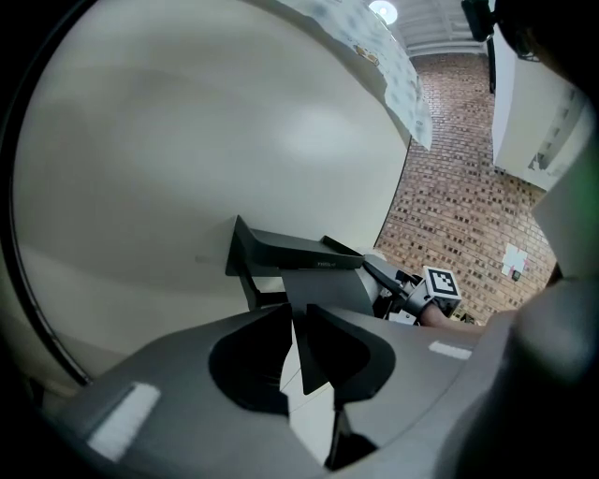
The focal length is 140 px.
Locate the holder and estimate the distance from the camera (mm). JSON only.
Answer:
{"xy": [280, 251], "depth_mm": 136}

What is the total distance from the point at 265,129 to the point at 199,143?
0.09 m

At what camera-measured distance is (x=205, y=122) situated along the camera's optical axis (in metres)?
0.12

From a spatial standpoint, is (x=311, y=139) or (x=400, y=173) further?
(x=400, y=173)

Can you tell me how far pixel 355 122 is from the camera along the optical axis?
0.22 m

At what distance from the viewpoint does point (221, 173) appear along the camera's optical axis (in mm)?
153

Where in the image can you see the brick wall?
(458, 186)

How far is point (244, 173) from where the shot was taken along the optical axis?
0.552 feet

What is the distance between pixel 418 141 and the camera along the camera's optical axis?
0.31 m

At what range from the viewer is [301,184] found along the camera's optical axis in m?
0.22

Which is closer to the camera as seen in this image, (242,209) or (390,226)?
(242,209)

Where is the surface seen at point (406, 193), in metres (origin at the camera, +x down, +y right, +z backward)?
(-0.678, 1.587, -1.766)

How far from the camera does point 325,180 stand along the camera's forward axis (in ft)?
0.78

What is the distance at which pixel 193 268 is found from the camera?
170mm

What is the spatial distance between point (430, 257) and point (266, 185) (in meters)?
2.13

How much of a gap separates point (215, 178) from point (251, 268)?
5.52 inches

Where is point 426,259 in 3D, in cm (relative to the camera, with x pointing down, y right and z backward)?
(27.3, 162.0, -145.3)

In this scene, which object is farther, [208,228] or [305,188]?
[305,188]

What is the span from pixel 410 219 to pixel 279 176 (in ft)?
7.16
